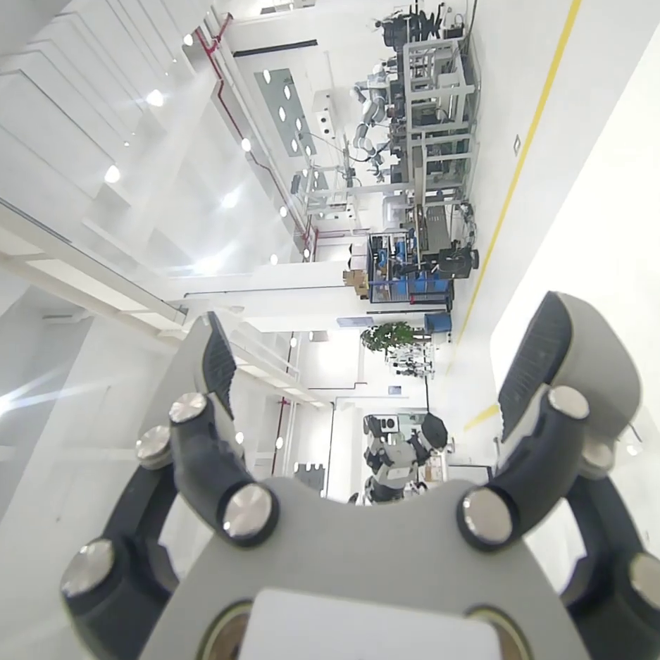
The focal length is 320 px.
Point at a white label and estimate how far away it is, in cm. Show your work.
Location: (301, 639)
Opposite edges: (244, 637), (496, 637)
Size in pixels = 496 - 244 = 252 px
True size ≈ 3.7 cm
Depth = focal length · true size / size in pixels = 320 · 3.7 / 252 = 4.7 cm
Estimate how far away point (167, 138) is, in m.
4.702
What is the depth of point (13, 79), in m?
2.634
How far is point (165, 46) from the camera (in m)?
3.978
